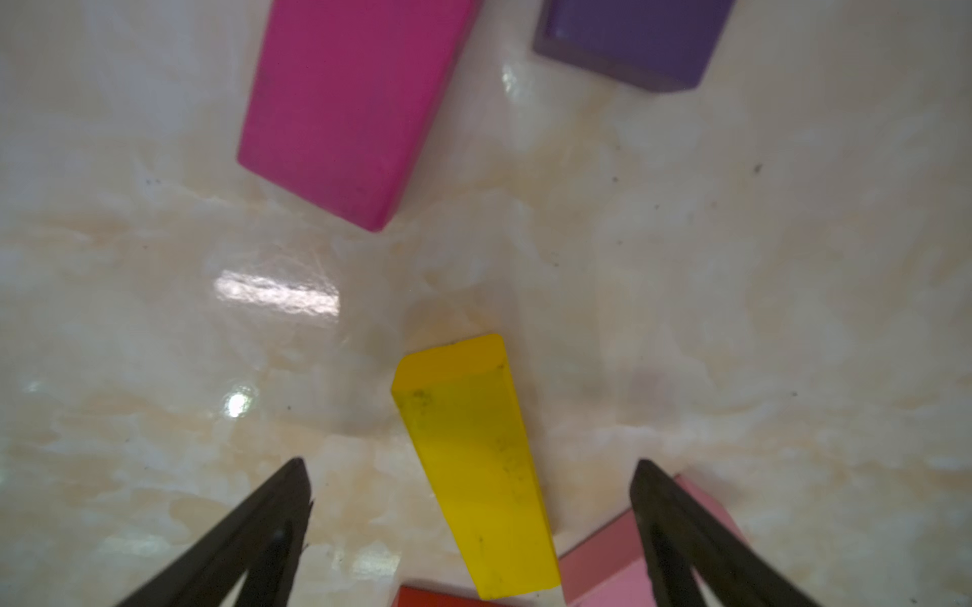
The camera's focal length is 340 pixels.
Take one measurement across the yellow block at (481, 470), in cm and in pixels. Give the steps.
Physical size ≈ 2.9 cm
Edges: (431, 483), (531, 458)
Size in the image = √((531 − 431)² + (483 − 458)²) = 103 px
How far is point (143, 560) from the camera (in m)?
0.133
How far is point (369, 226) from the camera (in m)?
0.070
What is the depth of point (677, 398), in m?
0.109
